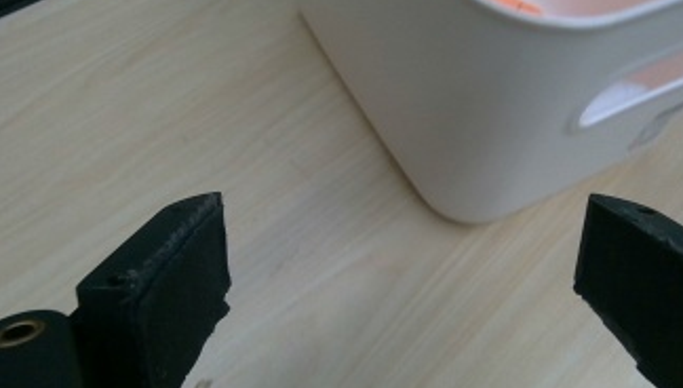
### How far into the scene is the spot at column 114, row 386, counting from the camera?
Approximately 2.7 inches.

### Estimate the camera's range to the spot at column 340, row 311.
Approximately 9.5 inches.

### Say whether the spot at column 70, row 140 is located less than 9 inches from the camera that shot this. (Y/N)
N.

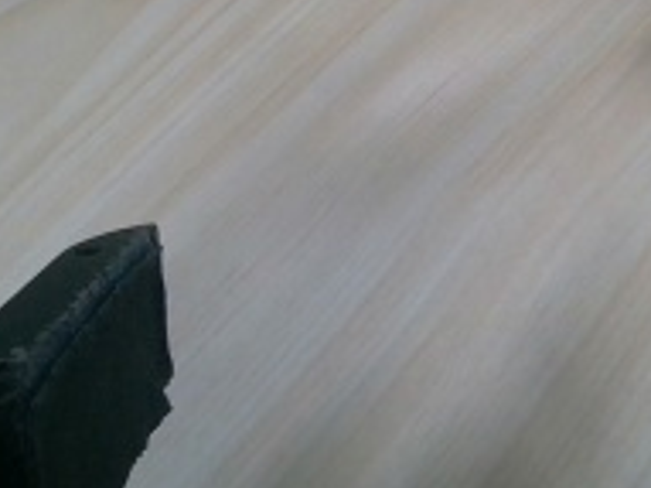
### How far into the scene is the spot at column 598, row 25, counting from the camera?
Approximately 7.0 inches.

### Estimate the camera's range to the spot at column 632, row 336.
Approximately 5.6 inches.

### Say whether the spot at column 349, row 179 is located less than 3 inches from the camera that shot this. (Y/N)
N.

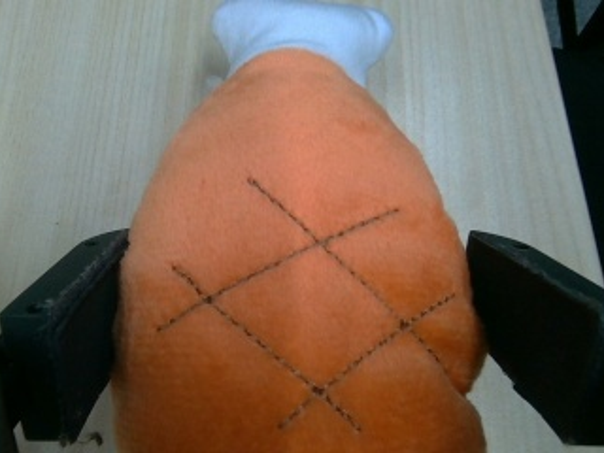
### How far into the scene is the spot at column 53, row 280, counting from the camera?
Approximately 2.6 inches.

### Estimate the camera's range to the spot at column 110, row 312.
Approximately 3.0 inches.

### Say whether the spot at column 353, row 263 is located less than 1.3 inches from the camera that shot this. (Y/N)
N.

